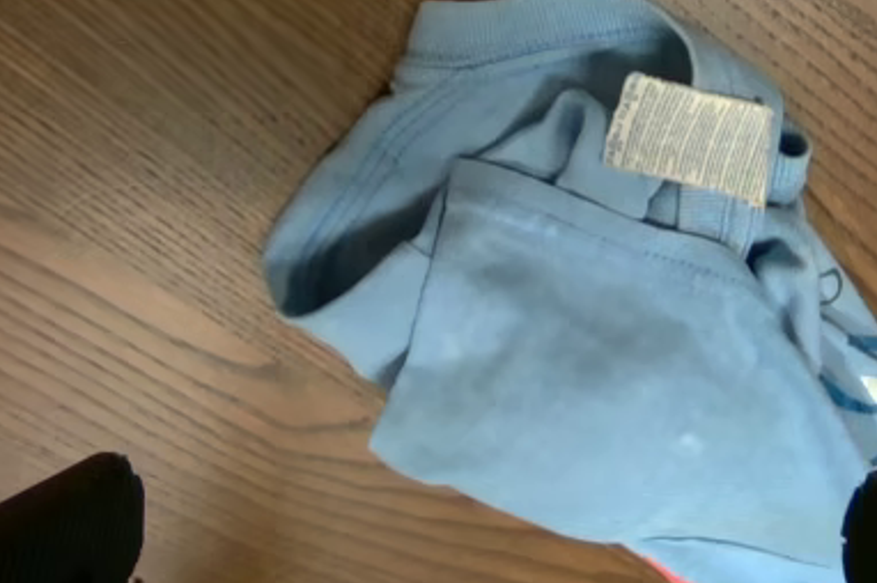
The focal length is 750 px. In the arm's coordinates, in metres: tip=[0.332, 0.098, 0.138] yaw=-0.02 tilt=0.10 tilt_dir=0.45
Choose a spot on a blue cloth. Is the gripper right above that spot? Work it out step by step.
Blue cloth: at (611, 331)
Spot straight below the gripper: (456, 164)
Offset right in the picture ≈ 0.046 m
Offset up in the picture ≈ -0.046 m
Picture right, in the arm's axes = (cos(yaw), sin(yaw)) = (cos(-0.02), sin(-0.02)) = (1.000, -0.020)
Picture up, in the arm's axes = (-sin(yaw), cos(yaw)) = (0.020, 1.000)
Move = offset right × picture right + offset up × picture up = 0.046 × (1.000, -0.020) + (-0.046) × (0.020, 1.000) = (0.045, -0.047) m
Goal = tip + move = (0.332, 0.098) + (0.045, -0.047) = (0.377, 0.051) m
Length of the move = √(0.045² + (-0.047)²) = 0.065 m
Lined up (within 0.02 m)? 0.065 ≥ 0.02, so no
